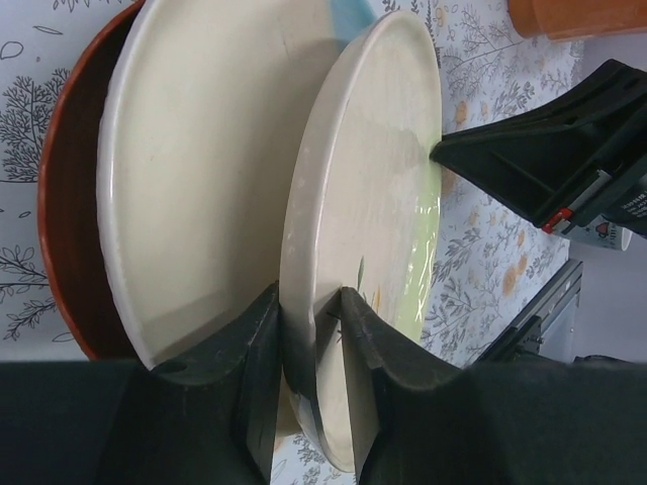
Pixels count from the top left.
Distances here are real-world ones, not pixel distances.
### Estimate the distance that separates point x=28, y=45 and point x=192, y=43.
78 mm.

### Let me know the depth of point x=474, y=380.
34 mm.

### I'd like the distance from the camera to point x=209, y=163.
125 mm.

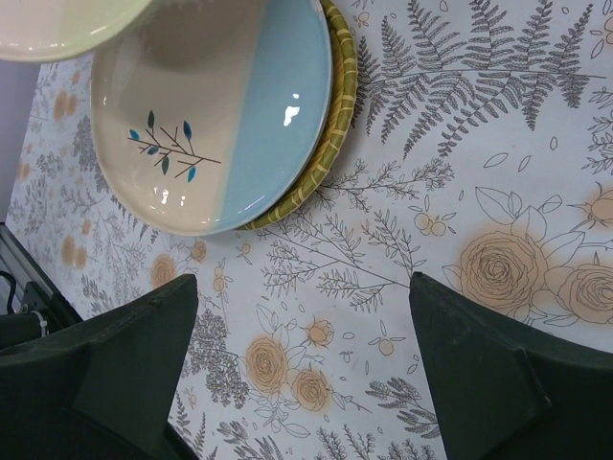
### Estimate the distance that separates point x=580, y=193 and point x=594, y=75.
55 mm.

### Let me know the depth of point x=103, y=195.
440 mm.

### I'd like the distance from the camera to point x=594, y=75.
173 mm.

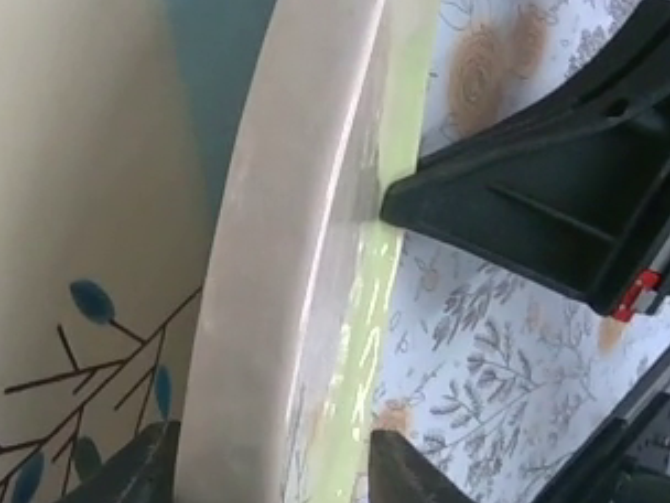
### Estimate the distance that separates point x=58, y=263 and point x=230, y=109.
62 mm.

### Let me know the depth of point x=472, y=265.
369 mm.

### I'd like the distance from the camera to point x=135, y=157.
168 mm.

